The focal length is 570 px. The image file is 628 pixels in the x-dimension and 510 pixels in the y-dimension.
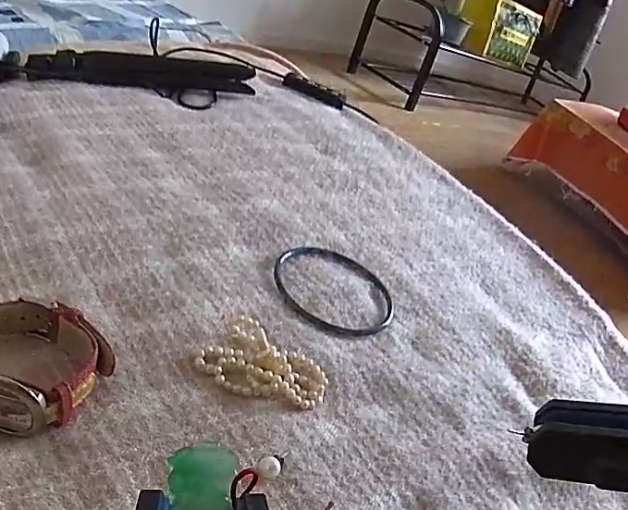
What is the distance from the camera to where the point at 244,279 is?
300 mm

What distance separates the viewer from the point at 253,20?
6.470 feet

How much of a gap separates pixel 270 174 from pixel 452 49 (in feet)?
5.897

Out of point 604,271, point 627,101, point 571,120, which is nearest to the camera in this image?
point 604,271

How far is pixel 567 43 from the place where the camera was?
229.5 centimetres

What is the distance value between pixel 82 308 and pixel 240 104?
1.066ft

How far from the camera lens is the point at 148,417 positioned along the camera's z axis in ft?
0.687

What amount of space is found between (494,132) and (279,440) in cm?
210.2

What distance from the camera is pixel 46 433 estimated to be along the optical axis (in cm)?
18.7

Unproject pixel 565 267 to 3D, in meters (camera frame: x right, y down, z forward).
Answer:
(0.638, 0.005, 1.348)

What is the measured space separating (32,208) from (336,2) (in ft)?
6.901

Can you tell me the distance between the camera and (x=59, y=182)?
1.059ft

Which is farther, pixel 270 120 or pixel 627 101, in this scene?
pixel 627 101

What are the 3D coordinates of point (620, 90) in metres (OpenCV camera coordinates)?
(1.674, -0.944, 2.684)

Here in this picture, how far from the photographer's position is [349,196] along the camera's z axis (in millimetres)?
420

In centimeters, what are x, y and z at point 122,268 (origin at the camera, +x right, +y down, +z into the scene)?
(-9.5, 0.6, 27.6)

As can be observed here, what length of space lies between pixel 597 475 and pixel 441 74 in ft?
8.306

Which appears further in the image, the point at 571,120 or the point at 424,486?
the point at 571,120

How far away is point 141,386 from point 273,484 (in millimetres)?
67

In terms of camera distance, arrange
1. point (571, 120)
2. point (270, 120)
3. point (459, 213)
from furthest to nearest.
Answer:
point (571, 120) > point (270, 120) > point (459, 213)

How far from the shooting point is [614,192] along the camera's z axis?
1518 millimetres

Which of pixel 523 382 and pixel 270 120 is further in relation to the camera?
pixel 270 120

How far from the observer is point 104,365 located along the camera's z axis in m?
0.210
